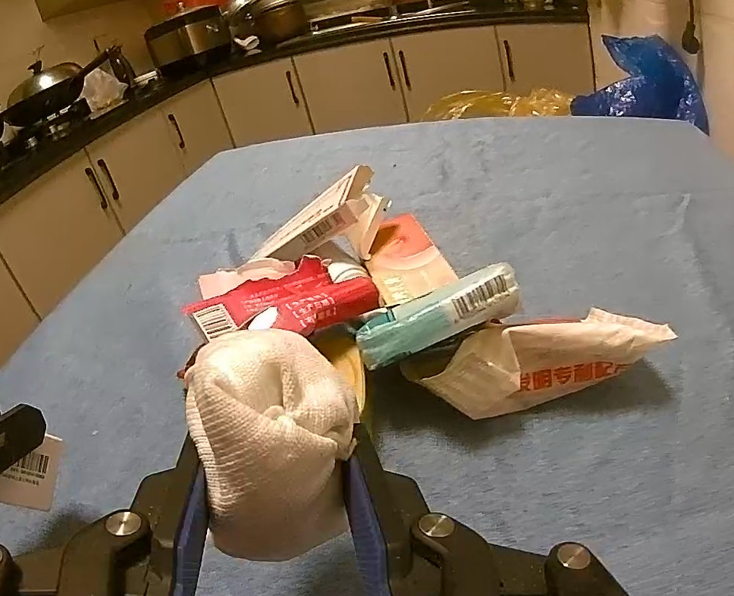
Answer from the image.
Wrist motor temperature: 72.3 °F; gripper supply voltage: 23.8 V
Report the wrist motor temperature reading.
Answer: 72.3 °F
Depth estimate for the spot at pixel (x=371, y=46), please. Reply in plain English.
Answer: 1449 mm, roughly.
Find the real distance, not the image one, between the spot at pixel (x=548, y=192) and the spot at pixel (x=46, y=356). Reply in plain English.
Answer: It comes to 442 mm.
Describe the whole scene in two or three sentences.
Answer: A gripper holds a bundled white knitted fabric item above a table with a blue covering. Behind it is a pile of crumpled boxes and packets in red, white, teal and orange. A kitchen with pale cabinets, a dark countertop and cookware is in the background.
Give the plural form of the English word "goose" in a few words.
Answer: The plural is "geese".
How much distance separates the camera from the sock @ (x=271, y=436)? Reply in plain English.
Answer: The sock @ (x=271, y=436) sits about 95 mm away.
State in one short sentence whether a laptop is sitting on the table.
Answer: No, there is no laptop on the table.
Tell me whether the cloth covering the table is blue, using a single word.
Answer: Yes
